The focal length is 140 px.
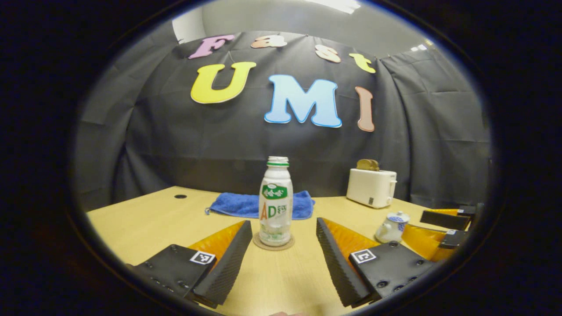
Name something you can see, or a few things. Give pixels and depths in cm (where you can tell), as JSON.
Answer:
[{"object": "blue towel", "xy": [254, 205], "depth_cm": 43.6}, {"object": "teapot", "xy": [392, 226]}, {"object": "white water bottle", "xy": [275, 202]}, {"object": "round coaster", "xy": [274, 247], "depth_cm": 23.6}]

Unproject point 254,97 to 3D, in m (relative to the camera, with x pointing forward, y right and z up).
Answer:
(0.619, -0.133, 0.348)

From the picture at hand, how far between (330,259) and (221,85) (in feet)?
2.70

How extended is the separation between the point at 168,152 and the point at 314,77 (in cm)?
93.3

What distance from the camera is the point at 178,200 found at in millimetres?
425

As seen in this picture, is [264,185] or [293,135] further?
[293,135]

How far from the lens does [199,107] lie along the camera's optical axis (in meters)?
0.58

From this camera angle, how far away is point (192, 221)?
0.30 meters

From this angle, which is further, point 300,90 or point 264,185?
point 300,90

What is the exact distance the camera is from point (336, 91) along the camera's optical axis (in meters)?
0.66

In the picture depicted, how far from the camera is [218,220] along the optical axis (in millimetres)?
342

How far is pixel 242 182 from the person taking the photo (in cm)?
61.9

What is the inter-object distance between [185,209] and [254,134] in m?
0.46

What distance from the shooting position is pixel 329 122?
64.9 cm

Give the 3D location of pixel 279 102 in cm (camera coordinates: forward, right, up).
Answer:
(62.1, -1.4, 31.7)

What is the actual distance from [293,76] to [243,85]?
0.28 meters

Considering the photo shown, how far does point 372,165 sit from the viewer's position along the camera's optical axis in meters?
0.53

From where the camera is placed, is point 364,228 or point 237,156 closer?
point 364,228
